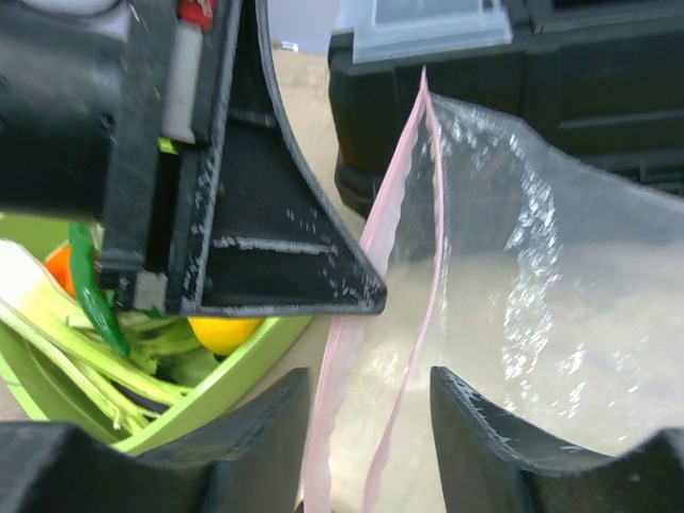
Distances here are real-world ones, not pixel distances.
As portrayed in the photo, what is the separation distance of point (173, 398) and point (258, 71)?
28.9 centimetres

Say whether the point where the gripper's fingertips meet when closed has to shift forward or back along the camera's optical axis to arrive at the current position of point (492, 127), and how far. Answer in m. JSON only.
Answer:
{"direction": "forward", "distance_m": 0.170}

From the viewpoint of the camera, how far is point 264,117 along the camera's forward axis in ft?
0.48

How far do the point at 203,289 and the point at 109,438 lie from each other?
29.2cm

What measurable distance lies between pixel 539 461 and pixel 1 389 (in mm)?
562

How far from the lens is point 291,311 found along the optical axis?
0.16 metres

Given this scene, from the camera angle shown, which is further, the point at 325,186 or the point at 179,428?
the point at 325,186

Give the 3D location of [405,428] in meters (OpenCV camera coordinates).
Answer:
(0.050, 0.135, 0.360)

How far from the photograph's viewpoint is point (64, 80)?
0.397ft

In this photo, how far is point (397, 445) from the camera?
0.35m

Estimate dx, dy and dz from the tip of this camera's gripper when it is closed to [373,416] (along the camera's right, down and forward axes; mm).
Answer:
(18, 91, 226)

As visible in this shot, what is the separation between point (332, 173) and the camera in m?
0.56

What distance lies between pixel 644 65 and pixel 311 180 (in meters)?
0.24

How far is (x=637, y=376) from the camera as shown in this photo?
0.33m

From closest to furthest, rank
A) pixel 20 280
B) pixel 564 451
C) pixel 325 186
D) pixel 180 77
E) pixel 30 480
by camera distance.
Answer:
pixel 30 480 → pixel 564 451 → pixel 180 77 → pixel 20 280 → pixel 325 186

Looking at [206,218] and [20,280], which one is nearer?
[206,218]

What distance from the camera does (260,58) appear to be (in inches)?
5.52

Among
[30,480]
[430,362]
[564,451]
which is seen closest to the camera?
[30,480]

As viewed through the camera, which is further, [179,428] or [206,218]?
[179,428]

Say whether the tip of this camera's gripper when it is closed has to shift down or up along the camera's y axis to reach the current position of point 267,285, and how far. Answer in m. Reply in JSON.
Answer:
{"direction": "up", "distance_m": 0.028}

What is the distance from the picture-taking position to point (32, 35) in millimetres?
121

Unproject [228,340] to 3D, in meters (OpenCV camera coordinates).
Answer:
(-0.081, 0.061, 0.340)

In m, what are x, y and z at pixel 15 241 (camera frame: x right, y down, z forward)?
(-0.352, -0.017, 0.523)

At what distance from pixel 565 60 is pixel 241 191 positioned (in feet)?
0.76

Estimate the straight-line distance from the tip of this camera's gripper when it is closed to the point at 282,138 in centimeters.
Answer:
8.1

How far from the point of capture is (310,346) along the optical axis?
0.42m

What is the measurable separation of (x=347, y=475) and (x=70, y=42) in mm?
323
